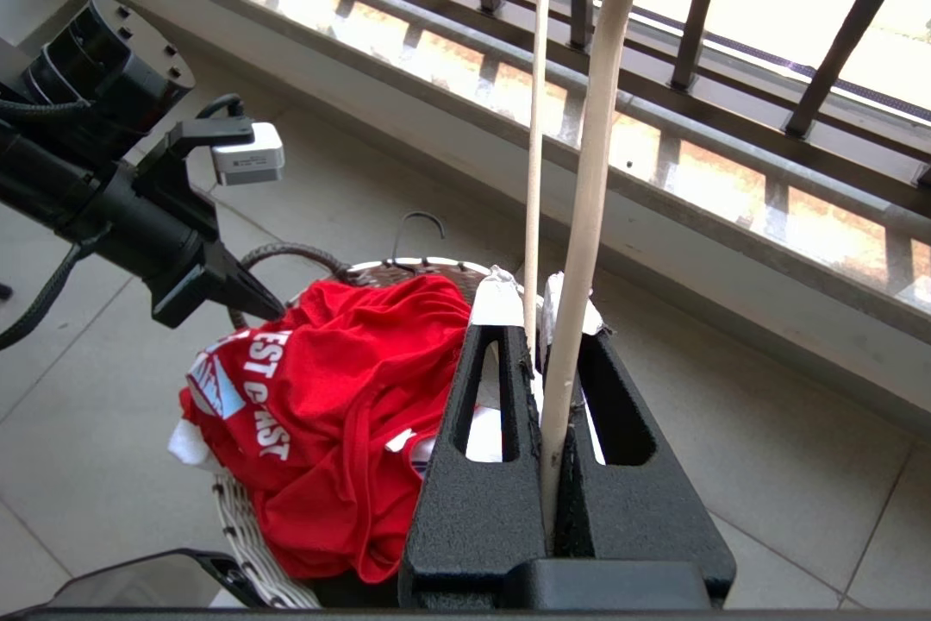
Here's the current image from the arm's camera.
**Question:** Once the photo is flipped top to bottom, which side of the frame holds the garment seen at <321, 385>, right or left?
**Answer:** left

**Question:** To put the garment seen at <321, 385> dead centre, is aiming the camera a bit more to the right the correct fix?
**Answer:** no

